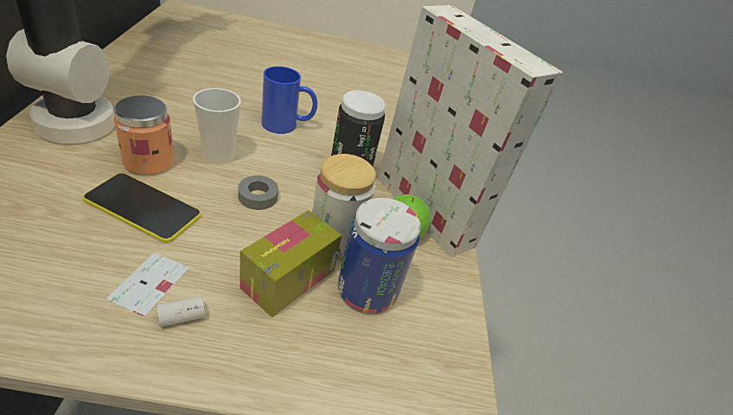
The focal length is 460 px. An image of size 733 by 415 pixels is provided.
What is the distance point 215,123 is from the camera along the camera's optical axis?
71.4 cm

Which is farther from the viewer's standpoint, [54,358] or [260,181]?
[260,181]

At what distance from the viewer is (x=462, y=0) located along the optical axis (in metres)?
1.19

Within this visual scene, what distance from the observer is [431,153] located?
0.69 m

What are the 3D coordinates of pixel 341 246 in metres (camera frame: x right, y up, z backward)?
(-0.034, -0.055, -0.647)

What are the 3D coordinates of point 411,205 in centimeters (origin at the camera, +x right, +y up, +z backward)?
(6.7, 0.3, -68.7)

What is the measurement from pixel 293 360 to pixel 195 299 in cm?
13.6

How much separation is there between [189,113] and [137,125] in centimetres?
21.6

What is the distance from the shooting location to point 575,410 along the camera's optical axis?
1.43 metres

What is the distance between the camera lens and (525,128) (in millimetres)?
582

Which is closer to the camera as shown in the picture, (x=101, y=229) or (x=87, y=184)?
(x=101, y=229)

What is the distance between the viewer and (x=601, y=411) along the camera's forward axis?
1.44m

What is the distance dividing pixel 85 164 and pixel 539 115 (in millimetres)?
670

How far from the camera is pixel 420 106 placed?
68.5 cm

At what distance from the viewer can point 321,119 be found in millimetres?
943

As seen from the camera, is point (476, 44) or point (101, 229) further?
point (101, 229)

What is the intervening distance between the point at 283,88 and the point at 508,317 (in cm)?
121.7
